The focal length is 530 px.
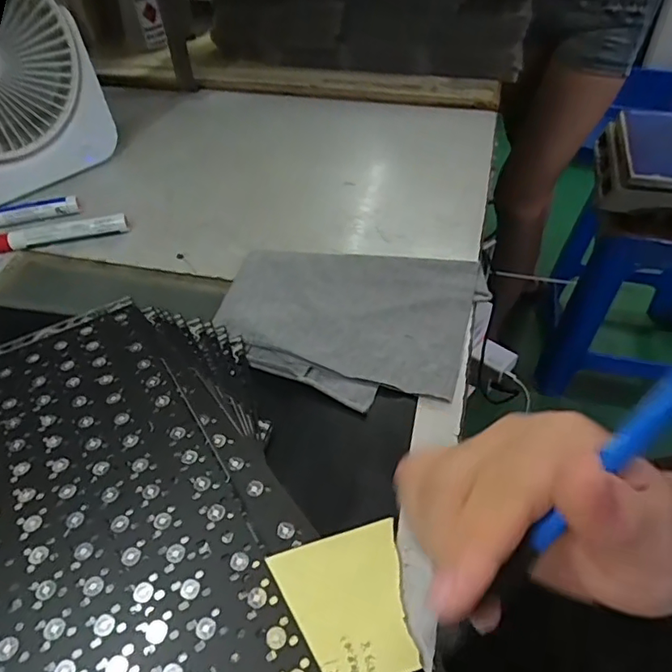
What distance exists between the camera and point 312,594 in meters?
0.249

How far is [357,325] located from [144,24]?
26.85 inches

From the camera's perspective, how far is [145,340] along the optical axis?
36.6 centimetres

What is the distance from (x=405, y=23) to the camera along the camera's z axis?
69.1 centimetres

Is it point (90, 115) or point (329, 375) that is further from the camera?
point (90, 115)

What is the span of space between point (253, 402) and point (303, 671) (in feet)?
0.487

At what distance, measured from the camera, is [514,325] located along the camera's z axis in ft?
5.448

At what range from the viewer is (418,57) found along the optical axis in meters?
0.717

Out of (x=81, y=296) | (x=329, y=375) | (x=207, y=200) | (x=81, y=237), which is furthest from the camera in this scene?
(x=207, y=200)

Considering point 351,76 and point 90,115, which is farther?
point 351,76

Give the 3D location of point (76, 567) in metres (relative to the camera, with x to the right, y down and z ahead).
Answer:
(-0.123, 0.110, 0.252)

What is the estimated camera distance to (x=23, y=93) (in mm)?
483

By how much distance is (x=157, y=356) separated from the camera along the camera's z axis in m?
0.355

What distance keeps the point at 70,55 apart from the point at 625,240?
1042 mm

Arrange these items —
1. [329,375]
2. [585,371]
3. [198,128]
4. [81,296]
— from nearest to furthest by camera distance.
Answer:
[329,375], [81,296], [198,128], [585,371]

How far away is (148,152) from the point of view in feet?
1.884

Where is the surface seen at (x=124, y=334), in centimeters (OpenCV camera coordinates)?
(-14.9, -0.1, 37.1)

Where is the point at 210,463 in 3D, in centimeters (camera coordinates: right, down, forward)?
(-6.9, 7.0, 29.4)

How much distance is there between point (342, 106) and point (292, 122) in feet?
0.257

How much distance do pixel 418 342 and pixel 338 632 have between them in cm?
18.8

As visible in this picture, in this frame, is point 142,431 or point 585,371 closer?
point 142,431

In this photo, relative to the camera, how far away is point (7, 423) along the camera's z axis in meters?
0.318

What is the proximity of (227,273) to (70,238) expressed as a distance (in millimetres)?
153
